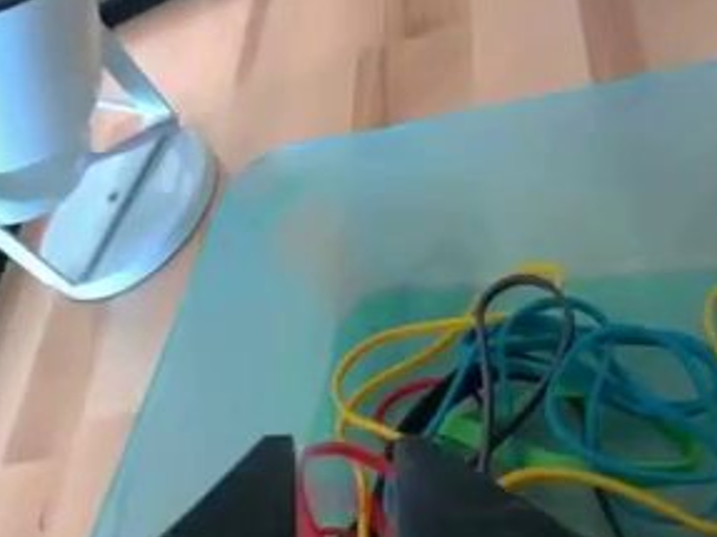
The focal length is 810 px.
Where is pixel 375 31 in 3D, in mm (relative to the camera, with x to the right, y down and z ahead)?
(7, -113, 401)

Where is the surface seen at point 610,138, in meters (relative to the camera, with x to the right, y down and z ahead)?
(0.065, -0.033, 0.222)

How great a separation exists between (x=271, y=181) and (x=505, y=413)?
0.101m

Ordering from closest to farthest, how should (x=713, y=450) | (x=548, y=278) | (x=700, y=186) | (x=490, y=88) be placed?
1. (x=713, y=450)
2. (x=700, y=186)
3. (x=548, y=278)
4. (x=490, y=88)

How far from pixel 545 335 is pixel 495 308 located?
3.3cm

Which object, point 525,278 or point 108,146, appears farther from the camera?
point 108,146

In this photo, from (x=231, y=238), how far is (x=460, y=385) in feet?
0.273

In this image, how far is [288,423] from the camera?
273 millimetres

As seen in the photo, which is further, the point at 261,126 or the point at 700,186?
the point at 261,126

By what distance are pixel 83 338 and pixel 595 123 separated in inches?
9.66

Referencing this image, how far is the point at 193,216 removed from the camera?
37.2cm

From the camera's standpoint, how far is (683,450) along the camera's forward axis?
0.210 metres

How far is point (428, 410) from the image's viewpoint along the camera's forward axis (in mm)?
237

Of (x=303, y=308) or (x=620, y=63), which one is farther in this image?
(x=620, y=63)

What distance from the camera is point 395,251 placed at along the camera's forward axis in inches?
11.04

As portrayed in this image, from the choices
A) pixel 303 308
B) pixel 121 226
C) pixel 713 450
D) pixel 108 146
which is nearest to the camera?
pixel 713 450

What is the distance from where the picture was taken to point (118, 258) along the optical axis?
372 mm

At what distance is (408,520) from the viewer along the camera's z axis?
0.289 ft

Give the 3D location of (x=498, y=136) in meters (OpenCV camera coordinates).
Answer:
(0.038, -0.036, 0.232)

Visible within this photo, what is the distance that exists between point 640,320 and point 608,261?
0.072 feet

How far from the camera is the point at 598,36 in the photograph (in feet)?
1.064

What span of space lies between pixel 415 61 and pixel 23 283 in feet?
0.751

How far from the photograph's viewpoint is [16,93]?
29.0 cm
